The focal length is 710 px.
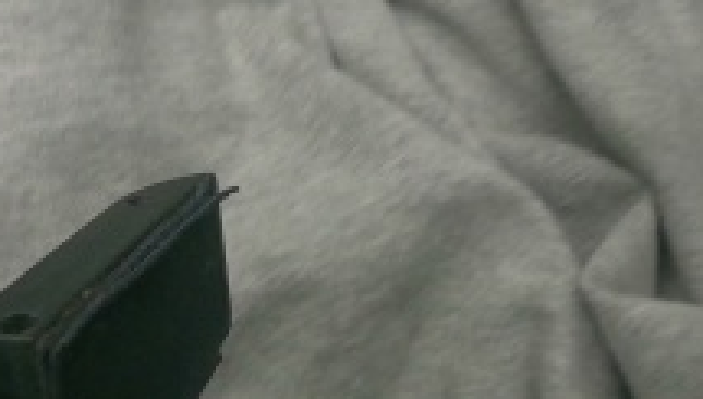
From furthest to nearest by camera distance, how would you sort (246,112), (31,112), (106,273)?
(246,112)
(31,112)
(106,273)

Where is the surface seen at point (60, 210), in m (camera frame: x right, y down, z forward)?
(-0.053, 0.002, 0.142)

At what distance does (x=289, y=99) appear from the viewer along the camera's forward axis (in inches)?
6.50

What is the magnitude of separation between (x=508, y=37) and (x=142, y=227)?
10.9 centimetres

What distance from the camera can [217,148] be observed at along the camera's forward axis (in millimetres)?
161

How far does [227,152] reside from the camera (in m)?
0.161

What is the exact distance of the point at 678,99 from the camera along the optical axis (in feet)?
0.490

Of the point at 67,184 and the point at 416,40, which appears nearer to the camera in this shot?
the point at 67,184

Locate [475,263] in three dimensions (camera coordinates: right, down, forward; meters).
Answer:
(0.027, 0.014, 0.150)

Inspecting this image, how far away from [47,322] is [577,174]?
11.5cm

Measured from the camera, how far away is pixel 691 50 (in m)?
0.153

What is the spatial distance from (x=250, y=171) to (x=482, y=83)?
0.058 meters

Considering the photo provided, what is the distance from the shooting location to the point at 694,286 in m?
0.142

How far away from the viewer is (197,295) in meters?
0.092

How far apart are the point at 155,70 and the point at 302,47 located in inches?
1.30

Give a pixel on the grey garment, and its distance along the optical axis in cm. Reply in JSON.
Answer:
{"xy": [469, 142], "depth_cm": 15.8}

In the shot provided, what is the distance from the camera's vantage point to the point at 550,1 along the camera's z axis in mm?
154

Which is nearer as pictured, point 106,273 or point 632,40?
point 106,273
